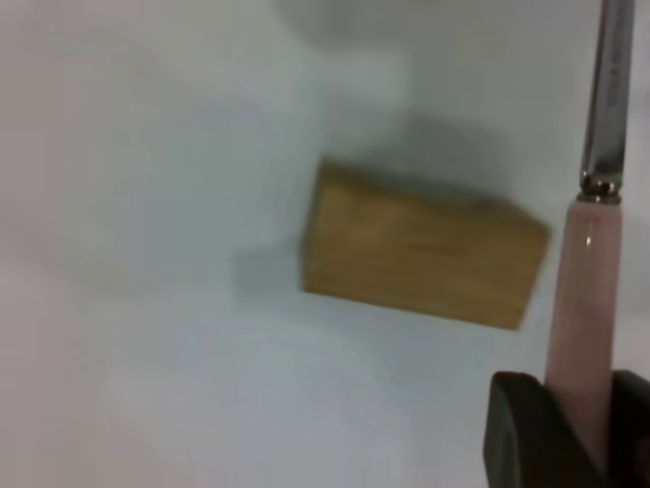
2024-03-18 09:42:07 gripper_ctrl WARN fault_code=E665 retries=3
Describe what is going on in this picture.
A brown block lies on a pale, plain surface with soft shadows around it. On the right, dark gripper jaws hold a utensil with a pinkish handle and a shiny metal shaft. The picture is somewhat blurry.
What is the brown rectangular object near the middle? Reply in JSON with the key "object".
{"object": "block"}
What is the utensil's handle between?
The handle is between the gripper's jaws.
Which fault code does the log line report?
The log line reports fault code E665.
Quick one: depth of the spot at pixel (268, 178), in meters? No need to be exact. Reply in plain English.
The z-distance from the camera to the spot at pixel (268, 178) is 0.20 meters.
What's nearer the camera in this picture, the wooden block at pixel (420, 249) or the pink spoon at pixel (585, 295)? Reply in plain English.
In the comparison between the wooden block at pixel (420, 249) and the pink spoon at pixel (585, 295), the closer to the camera is the pink spoon.
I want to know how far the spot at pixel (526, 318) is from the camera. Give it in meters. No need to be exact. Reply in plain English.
Along the camera's viewing axis, the spot at pixel (526, 318) is 0.22 meters out.
